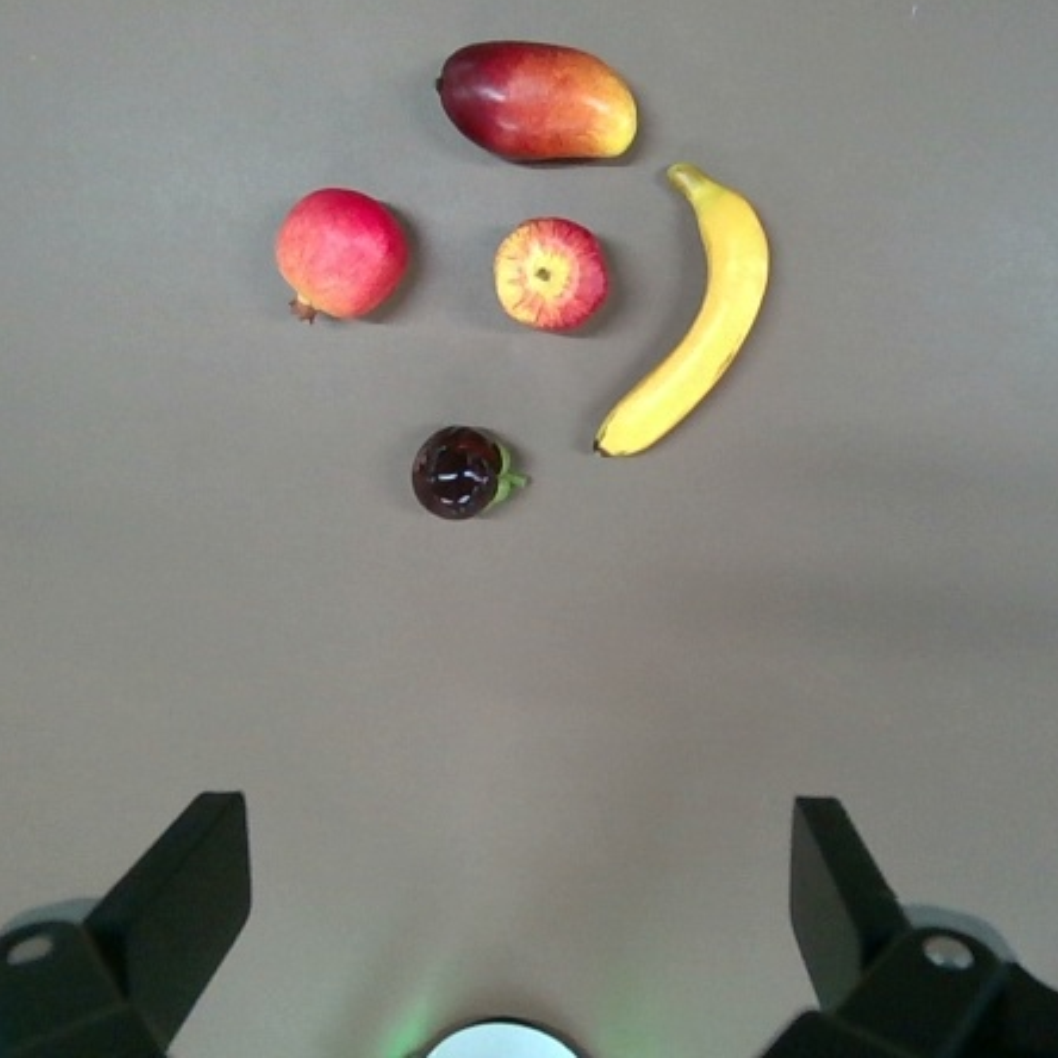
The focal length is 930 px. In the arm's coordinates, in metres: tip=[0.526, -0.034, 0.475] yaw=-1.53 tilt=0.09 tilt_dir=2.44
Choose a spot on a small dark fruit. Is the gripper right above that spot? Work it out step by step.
Small dark fruit: at (456, 475)
Going straight down, the gripper lands at: (605, 477)
Offset right in the image ~ -0.094 m
Offset up in the image ~ 0.010 m
Image right, in the arm's axes = (cos(yaw), sin(yaw)) = (cos(-1.53), sin(-1.53)) = (0.041, -0.999)
Image up, in the arm's axes = (-sin(yaw), cos(yaw)) = (0.999, 0.041)
Move = offset right * image right + offset up * image up = -0.094 * (0.041, -0.999) + 0.010 * (0.999, 0.041) = (0.006, 0.094) m
Target = tip + move = (0.526, -0.034) + (0.006, 0.094) = (0.532, 0.060) m
Distance to move = sqrt(0.006**2 + 0.094**2) = 0.094 m
Lined up (within 0.02 m)? 0.094 >= 0.02, so no
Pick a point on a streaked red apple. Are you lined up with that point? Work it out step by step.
Streaked red apple: at (551, 272)
Going straight down, the gripper lands at: (605, 477)
Offset right in the image ~ -0.028 m
Offset up in the image ~ 0.133 m
Image right, in the arm's axes = (cos(yaw), sin(yaw)) = (cos(-1.53), sin(-1.53)) = (0.041, -0.999)
Image up, in the arm's axes = (-sin(yaw), cos(yaw)) = (0.999, 0.041)
Move = offset right * image right + offset up * image up = -0.028 * (0.041, -0.999) + 0.133 * (0.999, 0.041) = (0.132, 0.033) m
Target = tip + move = (0.526, -0.034) + (0.132, 0.033) = (0.658, -0.001) m
Distance to move = sqrt(0.132**2 + 0.033**2) = 0.136 m
Lined up (within 0.02 m)? 0.136 >= 0.02, so no
